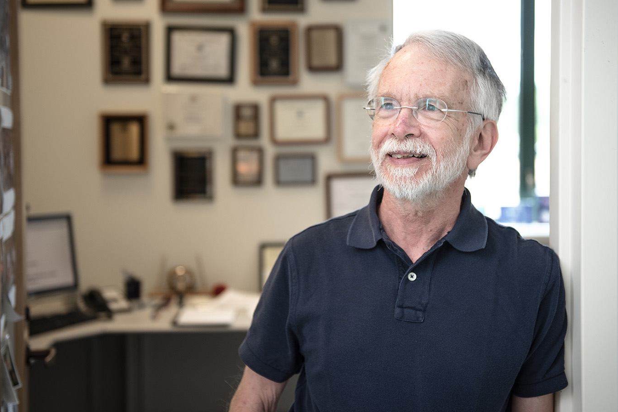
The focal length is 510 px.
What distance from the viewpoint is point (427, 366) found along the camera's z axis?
1.07 m

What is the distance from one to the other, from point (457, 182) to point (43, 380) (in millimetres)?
2626

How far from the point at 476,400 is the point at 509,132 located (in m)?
2.82

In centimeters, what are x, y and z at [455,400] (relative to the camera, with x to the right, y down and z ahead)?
(30, 40, 107)

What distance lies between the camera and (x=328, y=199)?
2.98 metres

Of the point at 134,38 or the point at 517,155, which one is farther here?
the point at 517,155

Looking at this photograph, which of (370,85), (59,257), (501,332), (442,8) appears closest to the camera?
(501,332)

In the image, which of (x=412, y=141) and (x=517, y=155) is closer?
(x=412, y=141)

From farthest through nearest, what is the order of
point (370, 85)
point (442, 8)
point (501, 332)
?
point (442, 8) → point (370, 85) → point (501, 332)

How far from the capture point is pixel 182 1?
2.87 metres

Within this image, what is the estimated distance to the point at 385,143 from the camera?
1167 mm

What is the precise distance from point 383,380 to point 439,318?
18 cm

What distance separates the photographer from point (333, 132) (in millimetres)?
2979

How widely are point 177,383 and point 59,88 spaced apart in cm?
182

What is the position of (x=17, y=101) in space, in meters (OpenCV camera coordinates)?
(-0.88, -0.31, 1.54)

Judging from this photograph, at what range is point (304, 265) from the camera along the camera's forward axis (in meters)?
1.20

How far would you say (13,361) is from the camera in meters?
1.37

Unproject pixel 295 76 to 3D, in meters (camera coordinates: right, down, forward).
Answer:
(-0.08, -0.73, 2.91)

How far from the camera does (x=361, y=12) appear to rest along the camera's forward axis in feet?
9.58

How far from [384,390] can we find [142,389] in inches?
90.4

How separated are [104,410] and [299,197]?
65.5 inches

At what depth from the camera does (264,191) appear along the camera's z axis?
9.78 ft
